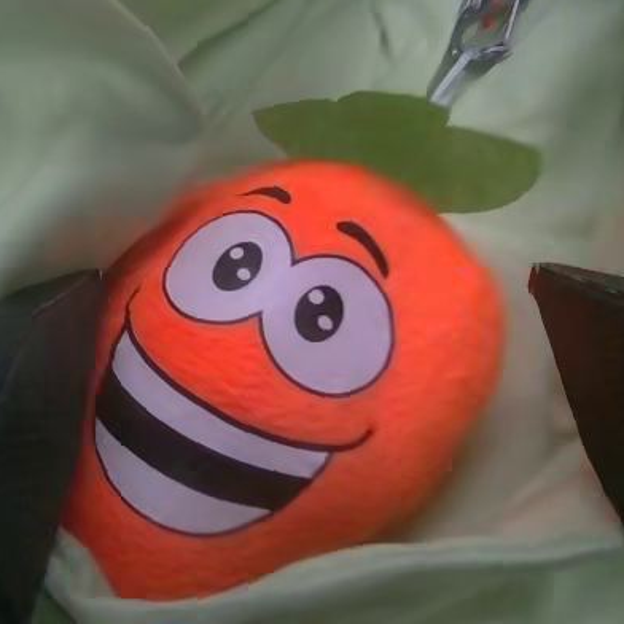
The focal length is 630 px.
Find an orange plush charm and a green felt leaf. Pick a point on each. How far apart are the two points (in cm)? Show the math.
Orange plush charm: pixel (303, 328), depth ≈ 8.7 cm
Green felt leaf: pixel (465, 171), depth ≈ 12.1 cm
Gap across the image ≈ 4.3 cm
Depth gap = 12.1 - 8.7 = 3.4 cm
Total distance = √(gap across the image² + depth gap²) = √(4.3² + 3.4²) = 5.5 cm
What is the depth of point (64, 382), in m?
0.082
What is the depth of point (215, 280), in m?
0.092
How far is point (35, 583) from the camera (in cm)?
7.0
